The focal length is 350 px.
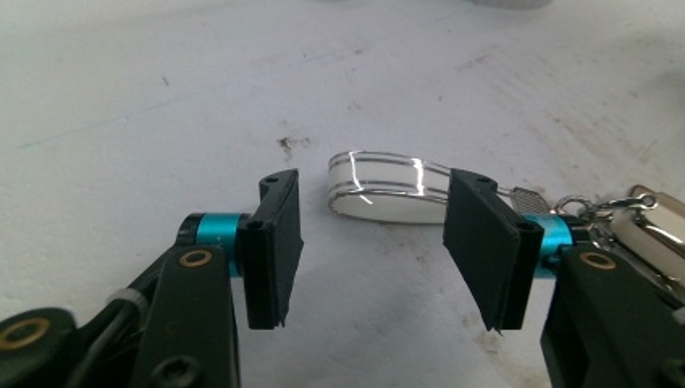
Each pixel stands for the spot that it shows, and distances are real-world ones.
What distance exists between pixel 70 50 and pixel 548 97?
238mm

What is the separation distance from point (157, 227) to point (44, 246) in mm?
30

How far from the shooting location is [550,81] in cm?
21.0

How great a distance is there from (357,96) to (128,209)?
0.11m

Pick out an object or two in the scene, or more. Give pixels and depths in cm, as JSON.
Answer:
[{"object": "fob", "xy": [647, 230], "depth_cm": 13.3}]

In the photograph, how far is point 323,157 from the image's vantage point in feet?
0.47

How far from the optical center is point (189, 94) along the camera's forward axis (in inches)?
5.74

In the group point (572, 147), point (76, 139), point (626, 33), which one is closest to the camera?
point (76, 139)

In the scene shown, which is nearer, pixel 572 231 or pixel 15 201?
pixel 572 231

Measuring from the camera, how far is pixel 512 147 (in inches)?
6.68

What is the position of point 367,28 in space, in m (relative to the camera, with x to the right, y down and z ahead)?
(0.014, -0.094, 0.199)

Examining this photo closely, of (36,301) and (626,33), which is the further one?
(626,33)

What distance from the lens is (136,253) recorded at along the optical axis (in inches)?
4.21

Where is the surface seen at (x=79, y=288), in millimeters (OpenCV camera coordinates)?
(-75, 27, 99)

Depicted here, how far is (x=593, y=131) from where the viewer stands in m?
0.19

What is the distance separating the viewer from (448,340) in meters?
0.11

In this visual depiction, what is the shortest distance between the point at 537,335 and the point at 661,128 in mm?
175

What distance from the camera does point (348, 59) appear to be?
18.0cm
